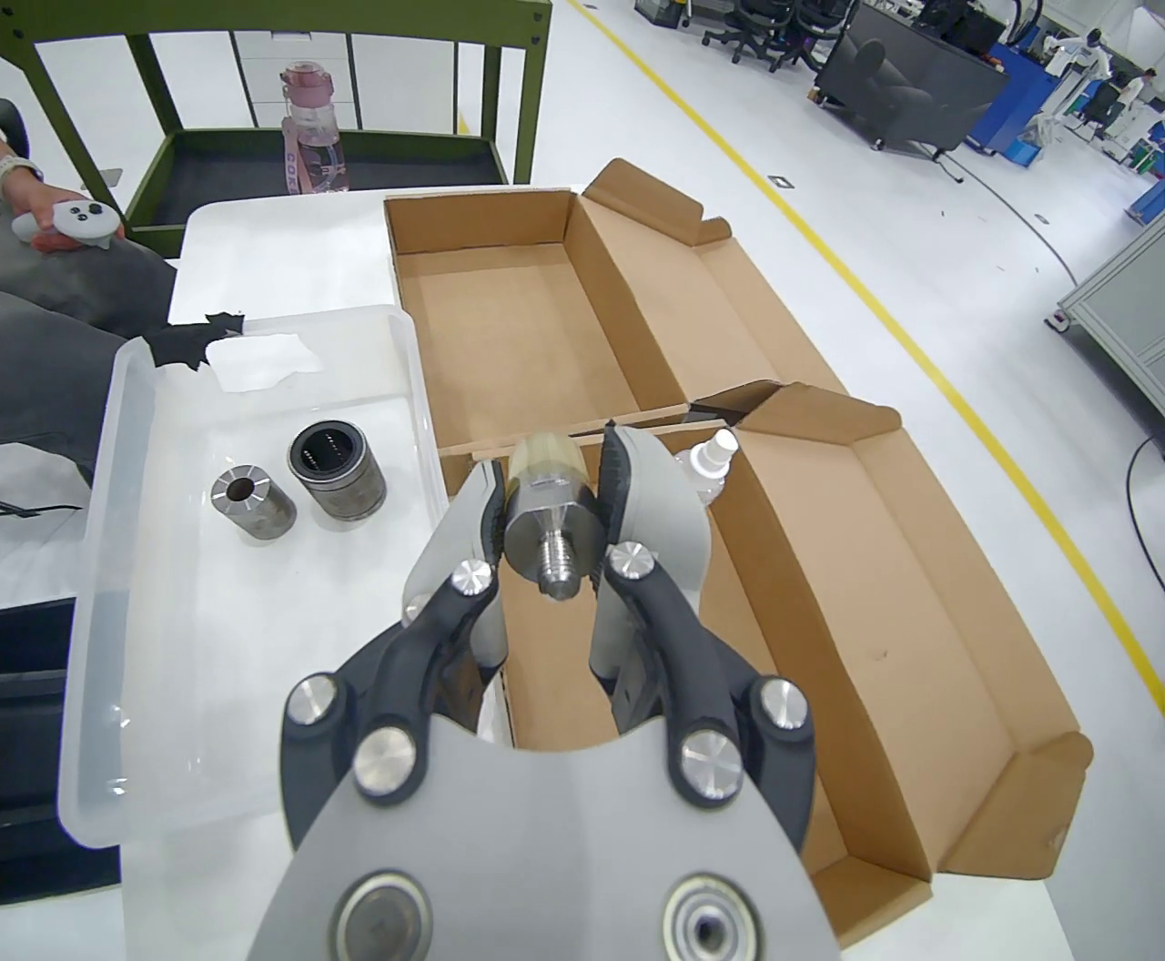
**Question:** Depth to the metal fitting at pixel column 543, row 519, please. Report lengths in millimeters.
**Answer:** Close to 108mm.

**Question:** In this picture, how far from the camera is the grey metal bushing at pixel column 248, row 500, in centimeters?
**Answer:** Roughly 29.0cm from the viewpoint.

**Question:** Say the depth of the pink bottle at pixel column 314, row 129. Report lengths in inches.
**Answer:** Somewhere near 28.5in.

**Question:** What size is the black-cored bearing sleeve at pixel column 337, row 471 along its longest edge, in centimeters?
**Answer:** I'd put the black-cored bearing sleeve at pixel column 337, row 471 at 8.0cm.

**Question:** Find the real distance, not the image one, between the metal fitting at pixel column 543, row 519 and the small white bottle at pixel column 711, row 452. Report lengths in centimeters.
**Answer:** They're about 18.1cm apart.

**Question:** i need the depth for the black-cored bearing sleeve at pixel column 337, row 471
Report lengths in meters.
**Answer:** The black-cored bearing sleeve at pixel column 337, row 471 sits about 0.290m away.

